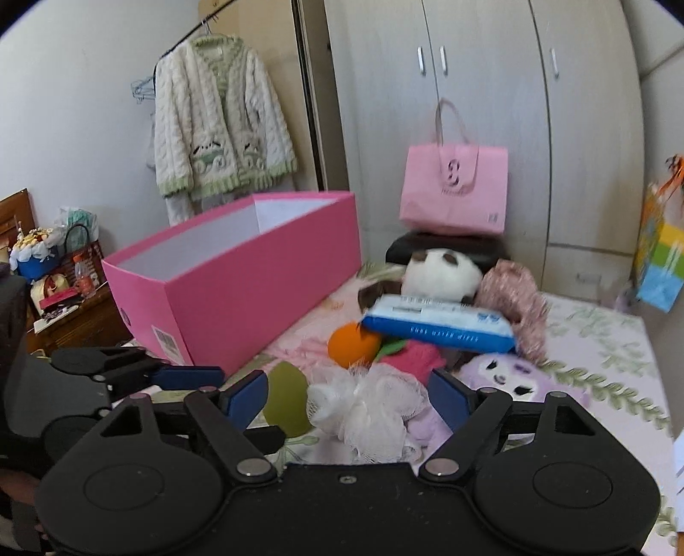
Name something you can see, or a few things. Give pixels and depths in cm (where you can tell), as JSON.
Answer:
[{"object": "cluttered side table", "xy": [87, 318], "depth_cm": 90.0}, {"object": "white mesh puff", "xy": [364, 406]}, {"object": "knitted cardigan", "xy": [218, 124], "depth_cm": 91.6}, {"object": "purple plush", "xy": [508, 372], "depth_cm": 18.6}]

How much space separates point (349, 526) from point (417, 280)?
0.919ft

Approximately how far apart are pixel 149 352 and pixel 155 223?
1.374 metres

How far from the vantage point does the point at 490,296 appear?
245 millimetres

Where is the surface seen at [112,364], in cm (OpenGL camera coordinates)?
(-15.9, -4.2, -16.9)

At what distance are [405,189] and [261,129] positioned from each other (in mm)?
621

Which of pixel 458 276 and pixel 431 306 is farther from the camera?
pixel 458 276

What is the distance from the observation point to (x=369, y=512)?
46mm

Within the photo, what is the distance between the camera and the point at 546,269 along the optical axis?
2.989ft

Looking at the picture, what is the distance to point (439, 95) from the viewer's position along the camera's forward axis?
2.637 ft

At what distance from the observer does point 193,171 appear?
3.023ft

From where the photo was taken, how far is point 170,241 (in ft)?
1.261

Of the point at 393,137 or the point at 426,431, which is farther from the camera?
the point at 393,137

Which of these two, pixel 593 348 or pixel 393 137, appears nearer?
pixel 593 348

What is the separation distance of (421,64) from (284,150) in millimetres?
601

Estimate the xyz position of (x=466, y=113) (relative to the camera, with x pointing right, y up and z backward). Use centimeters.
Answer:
(36.0, 57.2, -79.5)

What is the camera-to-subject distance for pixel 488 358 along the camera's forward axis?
20.9cm

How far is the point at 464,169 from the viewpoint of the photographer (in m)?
0.803
